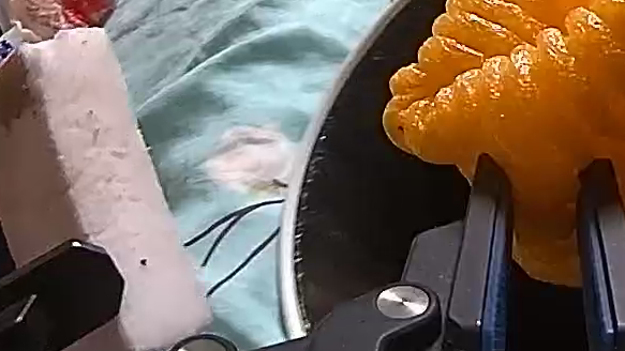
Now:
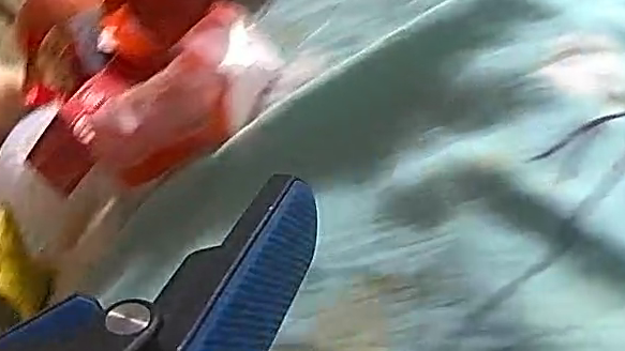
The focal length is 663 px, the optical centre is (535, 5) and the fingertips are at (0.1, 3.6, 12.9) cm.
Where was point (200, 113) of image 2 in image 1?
out of view
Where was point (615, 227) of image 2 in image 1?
[237, 310]
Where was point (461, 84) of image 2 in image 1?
[161, 172]
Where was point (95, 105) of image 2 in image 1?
out of view
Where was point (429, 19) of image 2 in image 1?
[144, 111]
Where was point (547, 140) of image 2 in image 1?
[195, 229]
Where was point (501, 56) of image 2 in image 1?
[188, 147]
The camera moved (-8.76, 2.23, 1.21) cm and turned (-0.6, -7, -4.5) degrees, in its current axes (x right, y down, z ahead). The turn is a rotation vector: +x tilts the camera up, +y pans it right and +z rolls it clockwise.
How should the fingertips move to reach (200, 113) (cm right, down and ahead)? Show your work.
In image 1: out of view, so can't triangulate
Depth ~ 23.9 cm
Right of the camera ~ -13.4 cm
Down from the camera ~ 4.3 cm
From the fingertips = (right, down, depth) - fingertips = (-13.4, 4.3, 23.9) - (0.1, 3.6, 12.9) = (-13.5, 0.7, 11.0) cm
Would closing now pinch that exact spot? no
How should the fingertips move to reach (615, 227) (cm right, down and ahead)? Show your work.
In image 1: (237, 310)
Lens distortion: too large to triangulate
Depth ~ 15.1 cm
Right of the camera ~ 1.9 cm
Down from the camera ~ 5.3 cm
From the fingertips = (right, down, depth) - fingertips = (1.9, 5.3, 15.1) - (0.1, 3.6, 12.9) = (1.8, 1.7, 2.2) cm
Would closing now pinch that exact spot? no
